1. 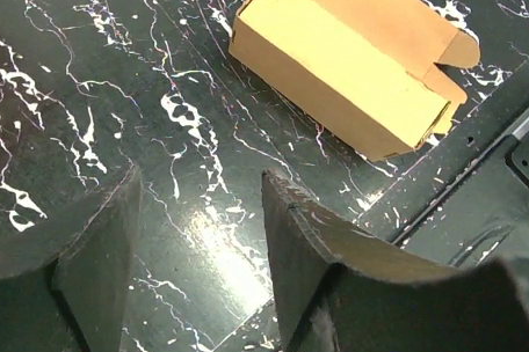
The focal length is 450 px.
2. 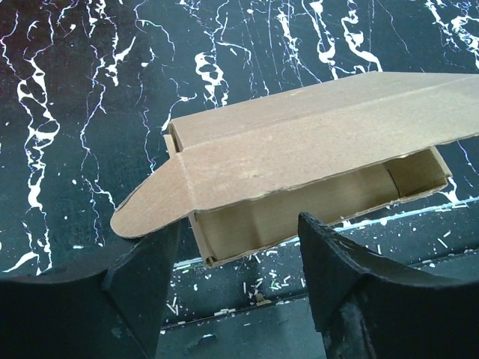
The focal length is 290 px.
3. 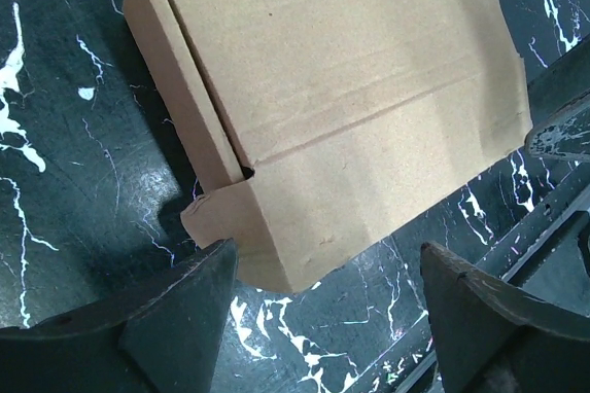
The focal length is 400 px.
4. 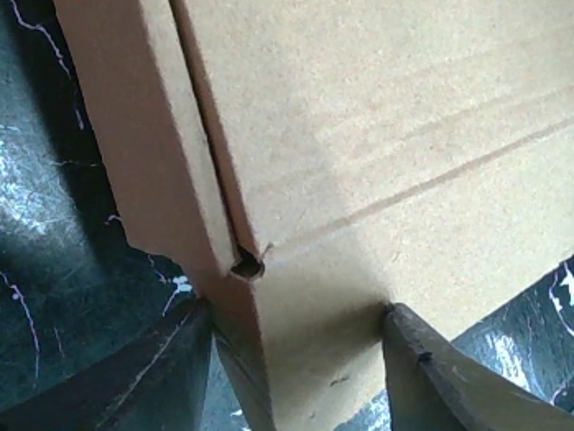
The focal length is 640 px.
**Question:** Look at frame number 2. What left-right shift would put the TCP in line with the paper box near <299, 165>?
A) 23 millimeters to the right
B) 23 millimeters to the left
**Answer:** A)

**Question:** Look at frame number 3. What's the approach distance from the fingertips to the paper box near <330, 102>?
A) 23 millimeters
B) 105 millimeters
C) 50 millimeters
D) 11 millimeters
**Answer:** C)

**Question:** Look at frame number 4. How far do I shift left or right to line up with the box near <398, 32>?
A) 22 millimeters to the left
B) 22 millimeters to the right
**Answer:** B)

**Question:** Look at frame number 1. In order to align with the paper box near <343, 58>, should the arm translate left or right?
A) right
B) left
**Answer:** A)

